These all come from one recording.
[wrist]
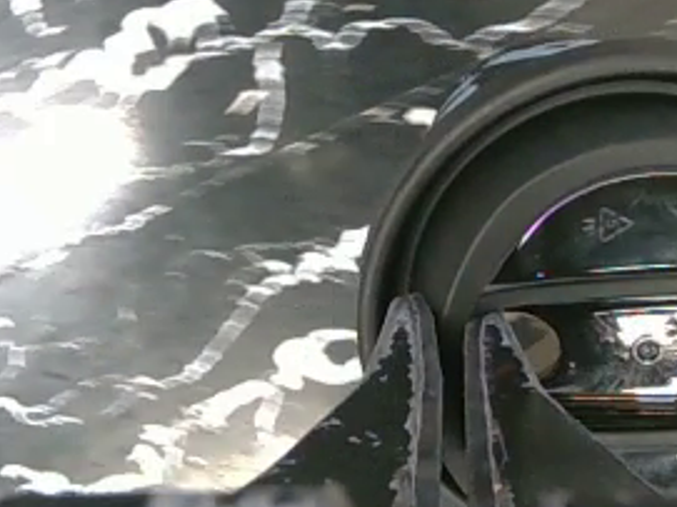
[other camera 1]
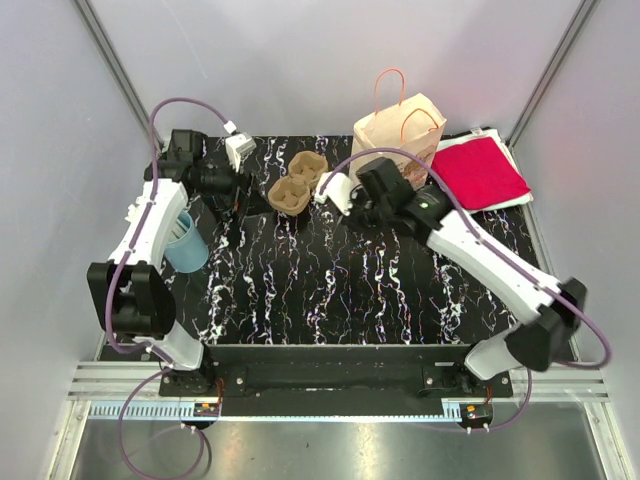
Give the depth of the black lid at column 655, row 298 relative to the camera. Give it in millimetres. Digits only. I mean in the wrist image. 144
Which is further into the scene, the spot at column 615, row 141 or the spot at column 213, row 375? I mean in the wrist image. spot at column 213, row 375
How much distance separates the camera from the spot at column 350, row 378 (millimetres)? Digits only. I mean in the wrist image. 384
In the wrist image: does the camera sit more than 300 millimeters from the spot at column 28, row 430 Yep.
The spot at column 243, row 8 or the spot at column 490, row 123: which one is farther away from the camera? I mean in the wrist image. spot at column 243, row 8
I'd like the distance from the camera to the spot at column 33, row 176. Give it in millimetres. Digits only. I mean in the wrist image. 347
